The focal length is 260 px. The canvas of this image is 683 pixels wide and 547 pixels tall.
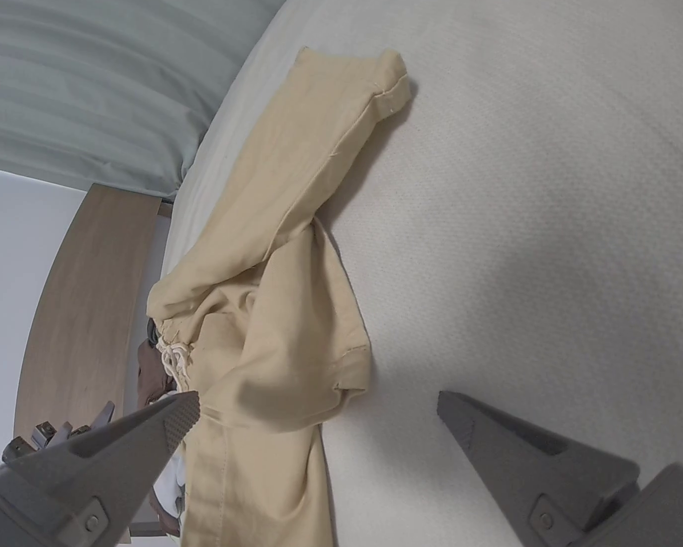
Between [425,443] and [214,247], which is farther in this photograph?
[214,247]

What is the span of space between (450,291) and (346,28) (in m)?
0.263

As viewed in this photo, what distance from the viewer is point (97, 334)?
2.255 ft

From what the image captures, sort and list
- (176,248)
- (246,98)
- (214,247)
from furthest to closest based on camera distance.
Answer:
(176,248) > (246,98) > (214,247)

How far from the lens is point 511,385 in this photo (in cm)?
6.8

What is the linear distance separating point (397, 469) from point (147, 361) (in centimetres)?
55.0

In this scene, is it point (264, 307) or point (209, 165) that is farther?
point (209, 165)

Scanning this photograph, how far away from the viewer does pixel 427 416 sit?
0.086 m

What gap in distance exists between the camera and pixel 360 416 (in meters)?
0.108

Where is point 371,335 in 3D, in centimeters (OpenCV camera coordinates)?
(1.3, 2.7, 11.3)

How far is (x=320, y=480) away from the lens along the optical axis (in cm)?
11.2

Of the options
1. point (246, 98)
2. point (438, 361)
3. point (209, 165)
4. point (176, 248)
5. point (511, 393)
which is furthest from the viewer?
point (176, 248)

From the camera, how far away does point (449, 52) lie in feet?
0.326

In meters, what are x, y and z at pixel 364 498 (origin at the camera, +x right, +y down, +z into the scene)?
(0.013, 0.101, 0.095)

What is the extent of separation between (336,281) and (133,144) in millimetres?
1366

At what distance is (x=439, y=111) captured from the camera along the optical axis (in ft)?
0.338

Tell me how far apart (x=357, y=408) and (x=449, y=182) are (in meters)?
0.104

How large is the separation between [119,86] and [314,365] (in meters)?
1.302

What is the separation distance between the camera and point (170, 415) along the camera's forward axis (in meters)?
0.068

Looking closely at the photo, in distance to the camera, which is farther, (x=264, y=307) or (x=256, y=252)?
(x=256, y=252)

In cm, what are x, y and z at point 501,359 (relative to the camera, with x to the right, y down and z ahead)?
(5.0, 2.7, 7.2)

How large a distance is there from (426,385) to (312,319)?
5.9 centimetres

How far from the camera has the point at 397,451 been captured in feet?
0.299
